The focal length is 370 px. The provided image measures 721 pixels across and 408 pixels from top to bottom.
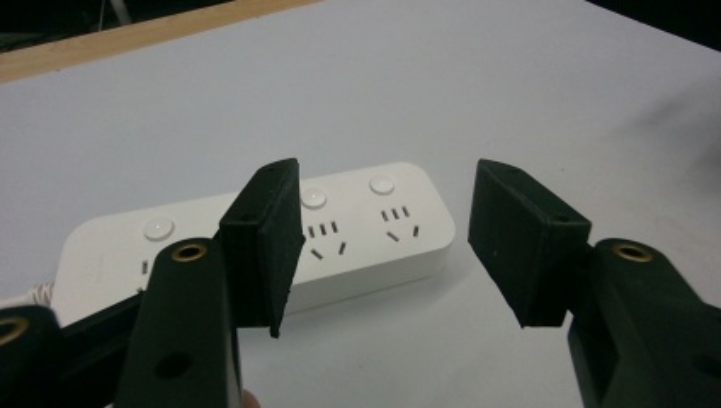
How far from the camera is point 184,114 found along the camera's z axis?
30.6cm

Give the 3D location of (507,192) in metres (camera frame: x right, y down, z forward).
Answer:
(0.036, -0.003, 0.090)

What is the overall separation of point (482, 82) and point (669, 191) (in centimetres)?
17.9

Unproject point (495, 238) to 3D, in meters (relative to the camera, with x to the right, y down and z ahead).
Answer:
(0.035, 0.009, 0.095)

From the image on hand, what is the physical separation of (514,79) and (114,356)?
39.1 centimetres

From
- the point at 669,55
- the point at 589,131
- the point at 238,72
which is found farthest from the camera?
the point at 669,55

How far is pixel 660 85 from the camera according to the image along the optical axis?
37.2 cm

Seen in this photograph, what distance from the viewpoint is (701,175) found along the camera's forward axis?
290 millimetres

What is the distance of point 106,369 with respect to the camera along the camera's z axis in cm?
6.6

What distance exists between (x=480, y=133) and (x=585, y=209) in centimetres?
9.9

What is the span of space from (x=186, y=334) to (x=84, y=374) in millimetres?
25

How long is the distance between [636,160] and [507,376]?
0.740 feet

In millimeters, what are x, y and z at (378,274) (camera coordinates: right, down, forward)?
(10, 38, 198)

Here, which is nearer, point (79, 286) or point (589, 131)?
point (79, 286)

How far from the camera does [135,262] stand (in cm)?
18.2

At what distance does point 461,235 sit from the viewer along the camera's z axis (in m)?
0.242

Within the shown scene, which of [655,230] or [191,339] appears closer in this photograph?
[191,339]

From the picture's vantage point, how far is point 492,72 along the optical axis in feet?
1.220

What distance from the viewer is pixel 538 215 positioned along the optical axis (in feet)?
0.257

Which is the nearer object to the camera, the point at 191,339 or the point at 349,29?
the point at 191,339

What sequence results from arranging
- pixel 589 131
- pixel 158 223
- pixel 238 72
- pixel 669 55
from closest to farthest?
pixel 158 223 < pixel 589 131 < pixel 238 72 < pixel 669 55

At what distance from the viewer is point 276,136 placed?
0.294 metres

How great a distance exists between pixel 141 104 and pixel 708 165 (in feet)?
1.553
